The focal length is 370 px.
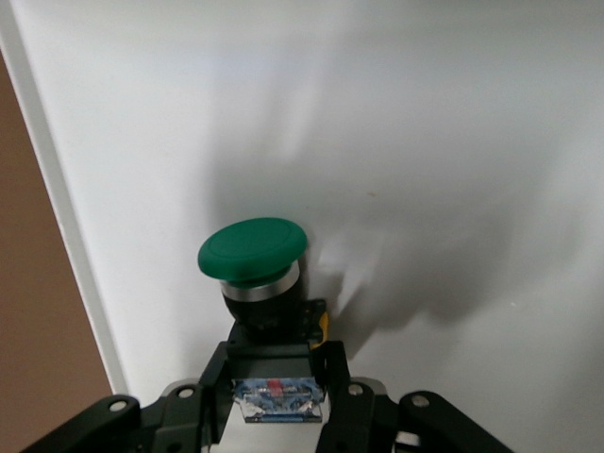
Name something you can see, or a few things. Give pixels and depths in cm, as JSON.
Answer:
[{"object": "green cap", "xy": [254, 249], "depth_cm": 13.1}, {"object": "white drawer floor", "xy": [454, 142], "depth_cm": 13.2}]

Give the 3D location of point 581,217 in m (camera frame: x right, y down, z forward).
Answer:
(0.104, -0.004, 0.135)

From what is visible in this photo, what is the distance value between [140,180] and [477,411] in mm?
193

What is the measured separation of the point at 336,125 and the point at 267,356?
0.294ft

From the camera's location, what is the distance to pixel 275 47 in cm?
13.0

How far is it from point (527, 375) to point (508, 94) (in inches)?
4.90

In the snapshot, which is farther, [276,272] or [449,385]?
[449,385]

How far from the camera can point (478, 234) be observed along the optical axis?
0.472 feet

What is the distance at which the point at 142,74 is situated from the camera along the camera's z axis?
0.14 metres

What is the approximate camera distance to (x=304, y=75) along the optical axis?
13.2 centimetres

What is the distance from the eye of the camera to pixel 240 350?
138mm

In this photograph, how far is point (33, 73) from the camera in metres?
0.15

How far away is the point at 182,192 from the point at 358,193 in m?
0.07

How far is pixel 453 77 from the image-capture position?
125 mm

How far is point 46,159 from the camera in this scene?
158 millimetres

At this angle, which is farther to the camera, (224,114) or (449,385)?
(449,385)

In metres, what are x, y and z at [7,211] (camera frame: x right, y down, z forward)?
(-0.182, -0.010, 0.222)
